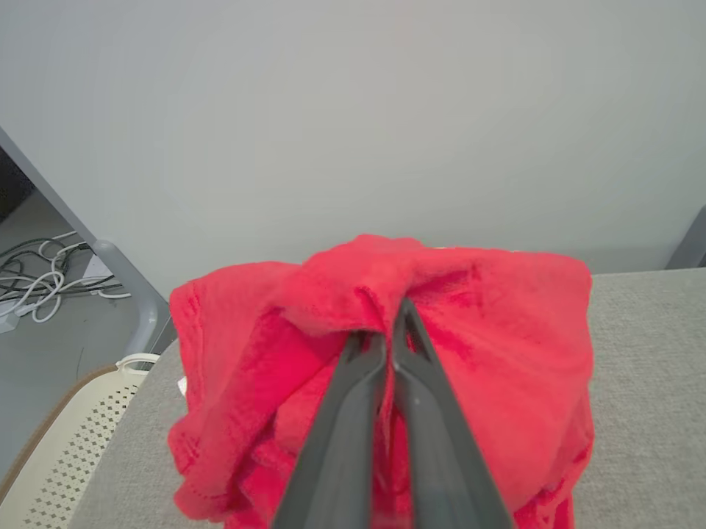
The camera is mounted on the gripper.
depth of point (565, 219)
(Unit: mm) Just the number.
515

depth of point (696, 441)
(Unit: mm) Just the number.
165

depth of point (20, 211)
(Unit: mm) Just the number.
1491

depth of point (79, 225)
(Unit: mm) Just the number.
654

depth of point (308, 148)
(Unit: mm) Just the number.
492

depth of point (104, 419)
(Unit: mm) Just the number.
575

